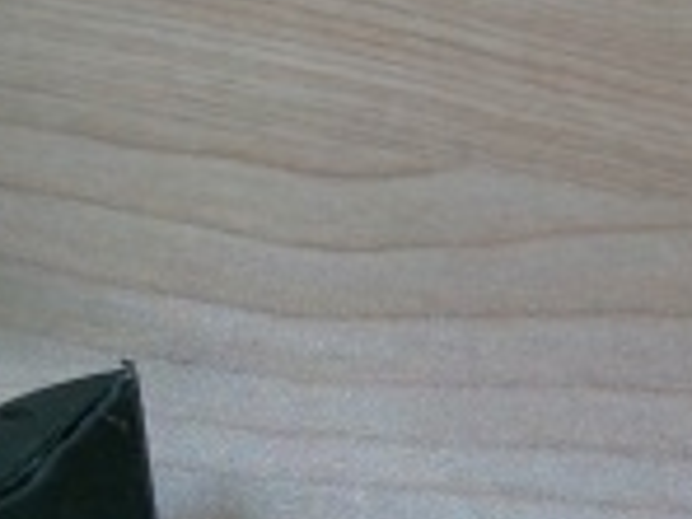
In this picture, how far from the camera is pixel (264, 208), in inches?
about 4.8in
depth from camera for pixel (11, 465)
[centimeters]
about 7.2cm
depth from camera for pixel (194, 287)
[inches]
about 4.7in
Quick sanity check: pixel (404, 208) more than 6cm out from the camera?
yes
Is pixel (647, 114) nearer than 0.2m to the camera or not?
yes
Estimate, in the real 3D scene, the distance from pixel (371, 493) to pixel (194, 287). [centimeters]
about 3.2cm
